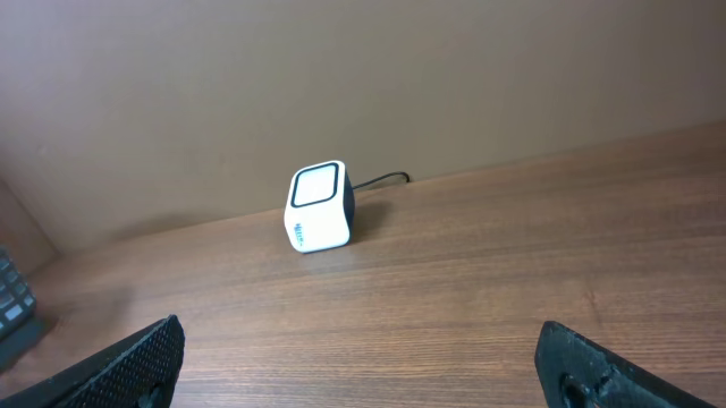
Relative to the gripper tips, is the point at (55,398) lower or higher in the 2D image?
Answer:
Lower
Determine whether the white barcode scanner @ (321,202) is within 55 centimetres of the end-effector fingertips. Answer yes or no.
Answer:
Yes
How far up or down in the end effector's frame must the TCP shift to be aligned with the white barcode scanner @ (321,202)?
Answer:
Down 14.0 centimetres
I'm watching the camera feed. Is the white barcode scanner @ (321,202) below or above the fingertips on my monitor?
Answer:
Above
